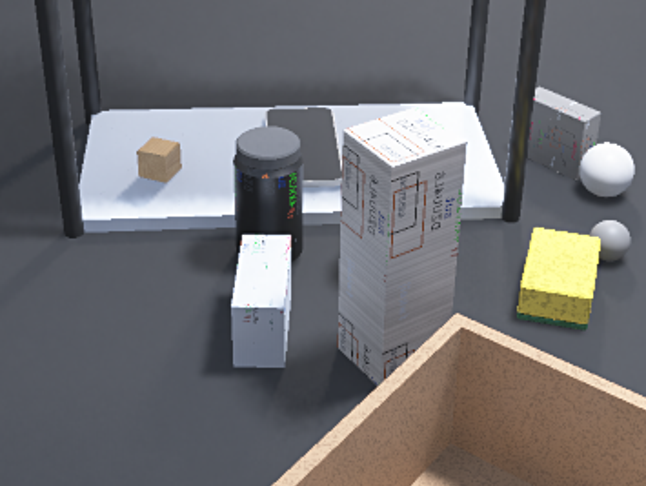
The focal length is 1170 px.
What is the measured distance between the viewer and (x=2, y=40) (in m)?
1.522

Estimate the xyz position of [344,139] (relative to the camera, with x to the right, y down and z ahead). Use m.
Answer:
(0.017, -0.080, 0.901)

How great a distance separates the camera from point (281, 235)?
3.439 feet

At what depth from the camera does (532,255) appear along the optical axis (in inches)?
42.26

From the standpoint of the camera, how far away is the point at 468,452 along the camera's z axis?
916 mm

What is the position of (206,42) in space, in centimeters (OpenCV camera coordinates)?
(-15.2, -26.1, 152.8)

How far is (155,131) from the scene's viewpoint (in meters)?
1.301

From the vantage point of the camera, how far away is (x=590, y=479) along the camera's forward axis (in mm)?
848

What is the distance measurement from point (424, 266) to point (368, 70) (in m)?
0.588

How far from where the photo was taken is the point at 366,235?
919 millimetres

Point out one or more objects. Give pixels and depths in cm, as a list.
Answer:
- cube (159, 159): 119.8 cm
- box (561, 131): 124.2 cm
- ball (612, 239): 110.8 cm

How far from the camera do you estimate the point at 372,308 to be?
3.110 ft
